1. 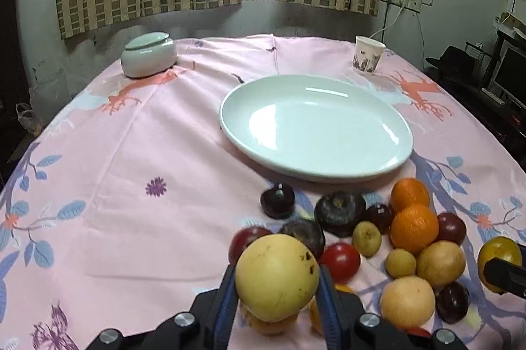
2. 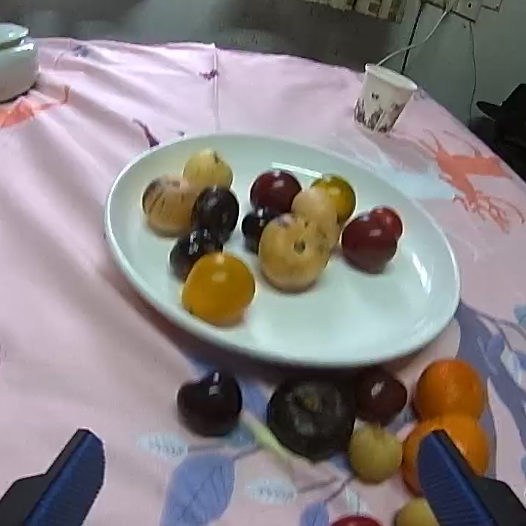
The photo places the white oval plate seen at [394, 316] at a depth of 30.0 cm.
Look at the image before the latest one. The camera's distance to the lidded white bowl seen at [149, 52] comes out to 44.1 cm.
